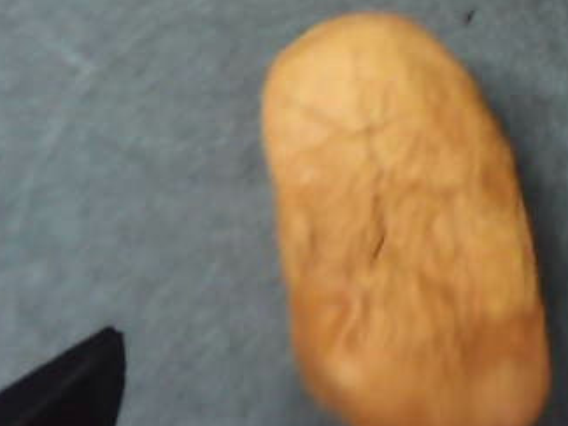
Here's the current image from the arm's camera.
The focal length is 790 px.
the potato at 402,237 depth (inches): 5.7
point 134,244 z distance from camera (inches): 7.6
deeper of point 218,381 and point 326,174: point 218,381
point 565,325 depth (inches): 7.1
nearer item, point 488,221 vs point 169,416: point 488,221
